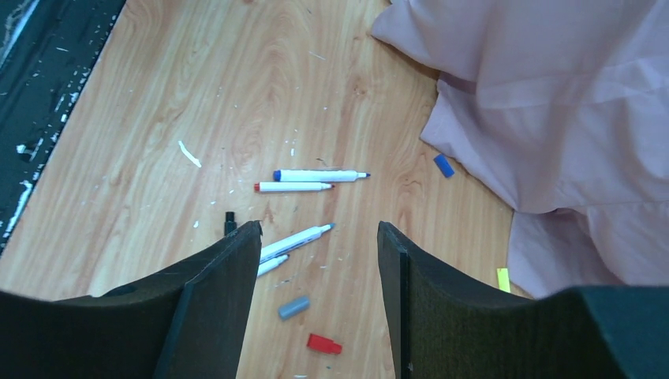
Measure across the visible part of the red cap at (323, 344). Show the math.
Actual span ≈ 3.6 cm
Opposite edges: (307, 340), (341, 350)
Span in pixels = √((341 - 307)² + (350 - 340)²) = 35 px
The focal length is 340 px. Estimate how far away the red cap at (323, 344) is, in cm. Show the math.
Distance = focal length · actual span / span in pixels = 340 · 3.6 / 35 = 35.0 cm
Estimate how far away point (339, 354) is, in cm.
33.9
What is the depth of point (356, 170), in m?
0.397
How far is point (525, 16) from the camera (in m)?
0.314
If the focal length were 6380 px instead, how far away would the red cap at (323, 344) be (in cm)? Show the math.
Distance = focal length · actual span / span in pixels = 6380 · 3.6 / 35 = 656.2 cm
